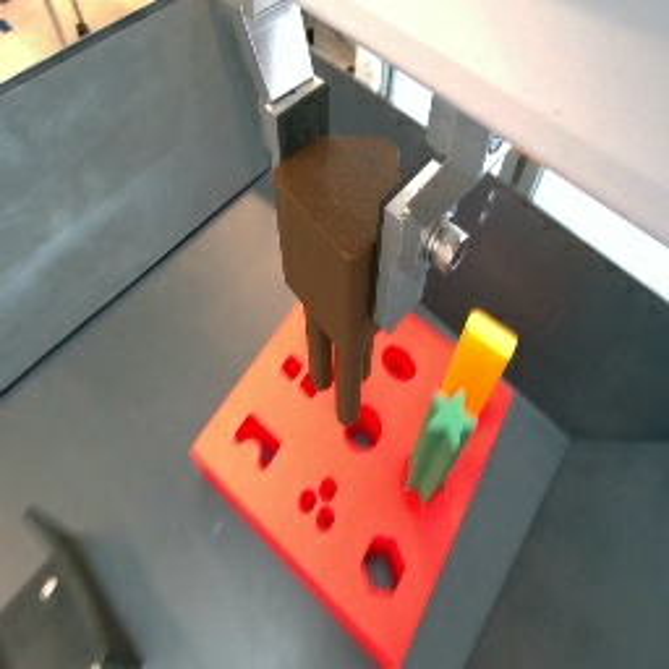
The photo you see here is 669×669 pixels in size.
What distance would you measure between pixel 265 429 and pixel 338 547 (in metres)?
0.110

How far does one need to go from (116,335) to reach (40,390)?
0.091 meters

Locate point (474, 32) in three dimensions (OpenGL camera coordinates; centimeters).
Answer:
(2.5, 3.8, -6.8)

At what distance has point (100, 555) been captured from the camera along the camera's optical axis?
15.40 inches

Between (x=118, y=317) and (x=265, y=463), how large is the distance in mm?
248

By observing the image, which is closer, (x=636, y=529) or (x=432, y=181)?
(x=432, y=181)

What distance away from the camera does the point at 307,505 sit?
38.3 centimetres

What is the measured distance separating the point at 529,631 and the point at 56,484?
464mm

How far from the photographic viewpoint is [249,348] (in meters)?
0.493

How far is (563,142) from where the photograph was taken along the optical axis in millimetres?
63

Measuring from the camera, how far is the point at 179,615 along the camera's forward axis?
371 mm

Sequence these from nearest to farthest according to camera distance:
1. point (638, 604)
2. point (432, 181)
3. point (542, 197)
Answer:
point (432, 181) → point (638, 604) → point (542, 197)

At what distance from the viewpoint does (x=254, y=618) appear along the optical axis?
0.371 m

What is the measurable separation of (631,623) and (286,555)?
0.269 metres

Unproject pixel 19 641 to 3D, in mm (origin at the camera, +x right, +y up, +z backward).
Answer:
(-269, -202, -355)

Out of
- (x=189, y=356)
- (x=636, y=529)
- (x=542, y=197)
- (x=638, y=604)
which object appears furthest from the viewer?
(x=542, y=197)

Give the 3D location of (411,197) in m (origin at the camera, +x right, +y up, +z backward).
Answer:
(0.022, 0.027, -0.105)

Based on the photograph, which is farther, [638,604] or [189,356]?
[189,356]

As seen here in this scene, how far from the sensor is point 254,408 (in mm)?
404

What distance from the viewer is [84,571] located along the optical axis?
35.7cm

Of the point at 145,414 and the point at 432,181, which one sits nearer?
the point at 432,181

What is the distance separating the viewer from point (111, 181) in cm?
51.1

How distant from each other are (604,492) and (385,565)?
0.701ft
